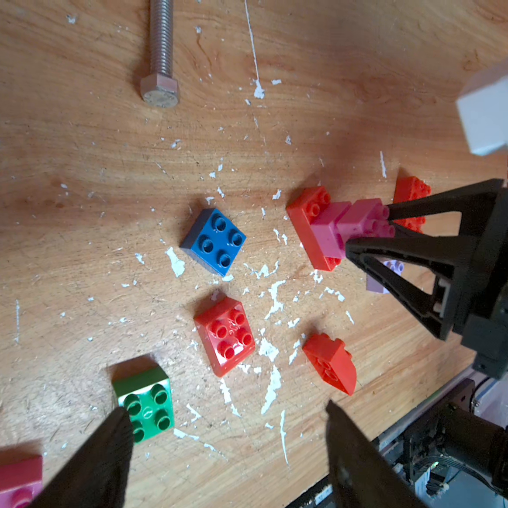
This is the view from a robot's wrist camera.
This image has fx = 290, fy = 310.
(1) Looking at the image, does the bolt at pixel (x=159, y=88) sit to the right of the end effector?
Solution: No.
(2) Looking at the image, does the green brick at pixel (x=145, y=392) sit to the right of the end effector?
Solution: No.
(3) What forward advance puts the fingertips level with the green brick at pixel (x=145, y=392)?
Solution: About 2.4 in.
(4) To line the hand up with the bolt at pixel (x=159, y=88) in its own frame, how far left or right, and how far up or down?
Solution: Left 1.4 in, up 3.6 in.
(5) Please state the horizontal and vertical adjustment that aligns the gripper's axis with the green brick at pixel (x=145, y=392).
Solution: Left 1.8 in, down 2.4 in.
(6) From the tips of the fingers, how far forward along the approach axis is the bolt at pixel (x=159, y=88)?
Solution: About 5.0 in.
